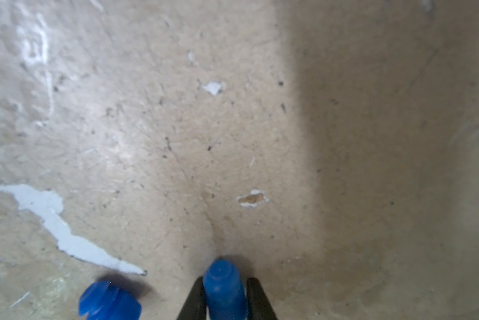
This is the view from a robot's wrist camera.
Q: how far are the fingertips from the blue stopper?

0.016 metres.

